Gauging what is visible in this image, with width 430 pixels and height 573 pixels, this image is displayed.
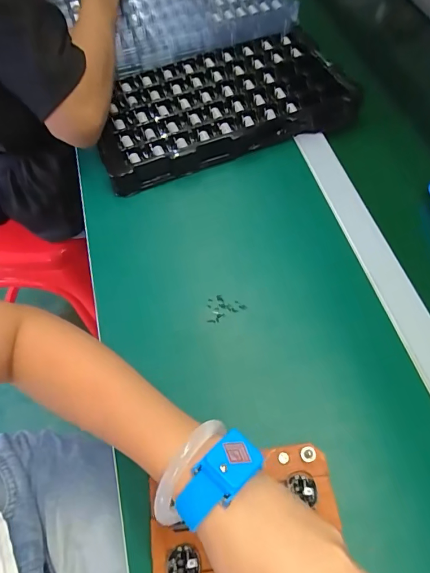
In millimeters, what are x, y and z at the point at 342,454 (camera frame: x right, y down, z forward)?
(113, 149, 345)

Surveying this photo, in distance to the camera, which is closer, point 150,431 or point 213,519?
point 213,519

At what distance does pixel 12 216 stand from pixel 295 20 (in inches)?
22.51

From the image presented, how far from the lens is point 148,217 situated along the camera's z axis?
489mm

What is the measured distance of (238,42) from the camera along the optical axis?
618 millimetres

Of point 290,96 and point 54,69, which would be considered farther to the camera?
point 290,96

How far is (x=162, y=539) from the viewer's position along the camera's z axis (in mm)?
307

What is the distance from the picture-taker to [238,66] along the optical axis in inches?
23.16

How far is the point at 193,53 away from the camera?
0.617m

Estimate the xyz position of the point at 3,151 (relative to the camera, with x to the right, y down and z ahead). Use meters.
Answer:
(-0.307, -0.196, 0.583)

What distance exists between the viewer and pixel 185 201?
494mm

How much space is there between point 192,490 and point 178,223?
1.050 ft

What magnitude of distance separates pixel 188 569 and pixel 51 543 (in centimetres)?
18.3

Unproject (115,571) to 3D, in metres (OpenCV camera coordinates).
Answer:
(-0.100, 0.287, 0.395)

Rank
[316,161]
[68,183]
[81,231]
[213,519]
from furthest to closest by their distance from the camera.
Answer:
[81,231] → [68,183] → [316,161] → [213,519]

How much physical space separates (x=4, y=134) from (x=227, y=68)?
0.331 m

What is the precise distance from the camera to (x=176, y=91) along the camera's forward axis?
569 mm

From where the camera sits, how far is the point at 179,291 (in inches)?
17.10

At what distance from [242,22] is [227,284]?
42.9cm

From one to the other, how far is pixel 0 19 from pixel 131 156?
0.178 meters

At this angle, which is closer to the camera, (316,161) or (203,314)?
(203,314)

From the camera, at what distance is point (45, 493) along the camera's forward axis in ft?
1.355

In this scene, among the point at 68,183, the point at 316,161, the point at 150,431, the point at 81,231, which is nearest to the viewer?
the point at 150,431
